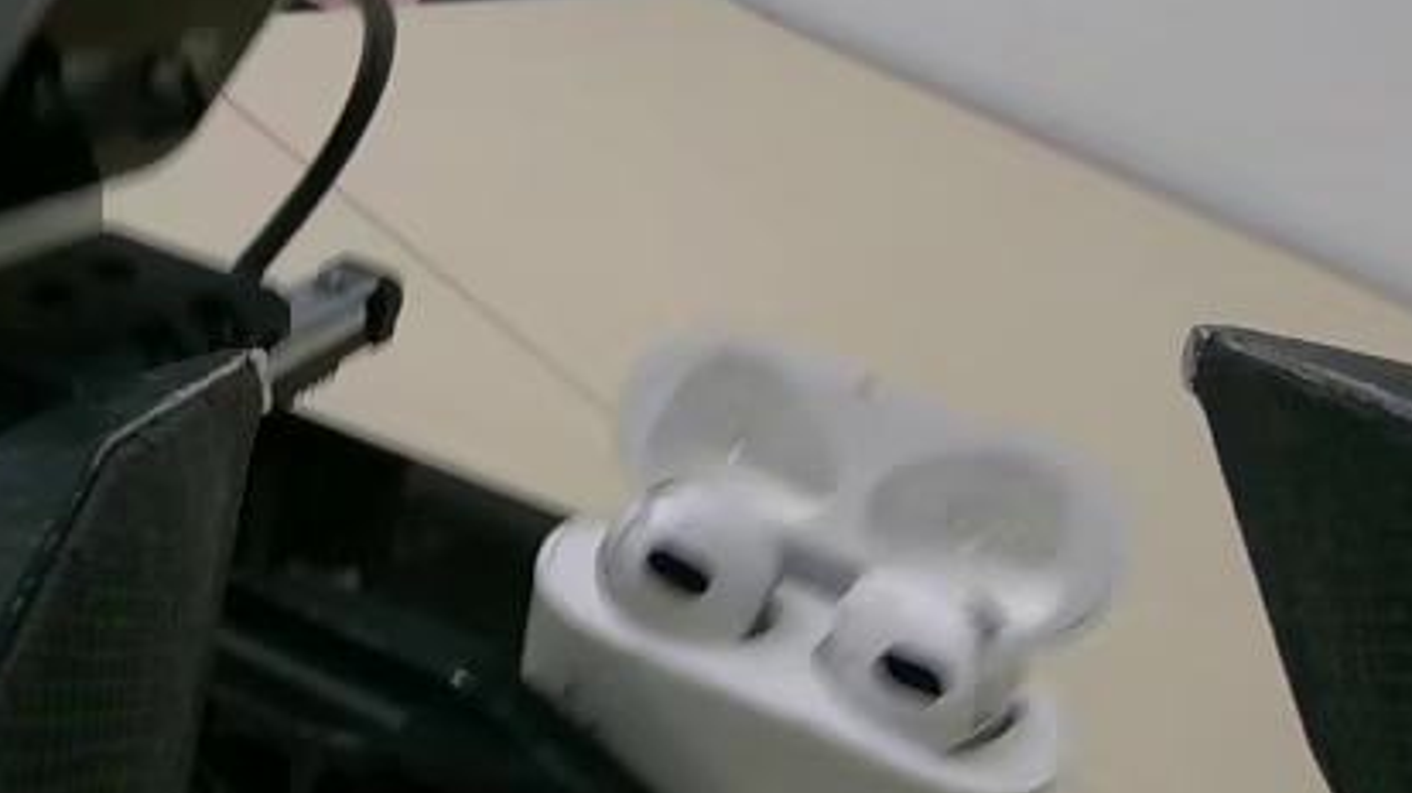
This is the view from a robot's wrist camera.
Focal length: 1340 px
Edge to edge, how wide is the earbud at (917, 654) (mm)? A rough figure will do. Answer in JSON.
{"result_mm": 16}

From where this photo was taken, how far away is the earbud at (917, 654) (mm)? A rough figure will do. Answer in JSON.
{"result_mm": 113}

